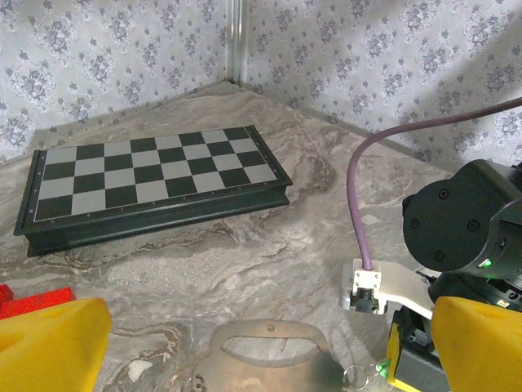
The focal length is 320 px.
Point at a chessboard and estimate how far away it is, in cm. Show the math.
Location: (91, 193)
Edges: (21, 206), (272, 155)
Apparent size = sqrt((272 - 21)**2 + (206 - 155)**2) = 256 px
True size ~ 35.5 cm
Depth = focal length * true size / apparent size = 320 * 35.5 / 256 = 44.4 cm
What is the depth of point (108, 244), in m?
0.415
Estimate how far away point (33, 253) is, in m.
0.390
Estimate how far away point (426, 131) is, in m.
0.680
